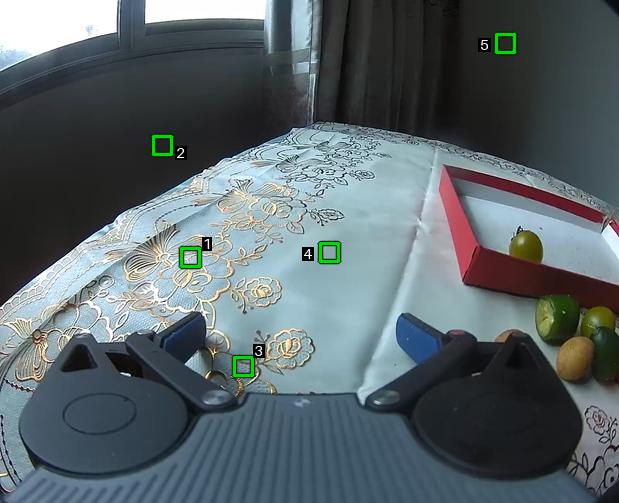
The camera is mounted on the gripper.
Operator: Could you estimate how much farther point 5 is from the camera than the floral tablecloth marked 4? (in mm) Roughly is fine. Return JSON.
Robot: {"value_mm": 532}
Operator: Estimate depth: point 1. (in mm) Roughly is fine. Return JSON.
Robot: {"value_mm": 214}
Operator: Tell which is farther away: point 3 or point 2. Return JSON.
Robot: {"value": "point 2"}
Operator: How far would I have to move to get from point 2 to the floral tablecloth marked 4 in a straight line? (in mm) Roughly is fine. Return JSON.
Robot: {"value_mm": 624}
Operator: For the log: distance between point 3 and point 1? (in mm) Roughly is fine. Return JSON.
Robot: {"value_mm": 108}
